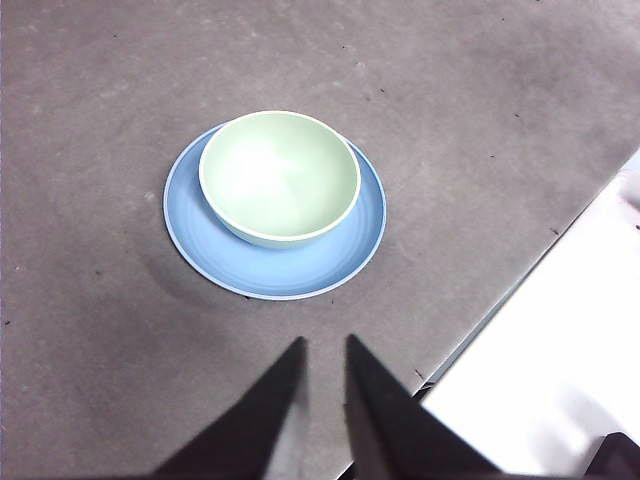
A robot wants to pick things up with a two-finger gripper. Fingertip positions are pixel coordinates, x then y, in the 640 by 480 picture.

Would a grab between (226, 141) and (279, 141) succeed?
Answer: No

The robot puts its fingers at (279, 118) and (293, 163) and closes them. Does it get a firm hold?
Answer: Yes

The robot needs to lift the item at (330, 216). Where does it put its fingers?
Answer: [[264, 228], [265, 274]]

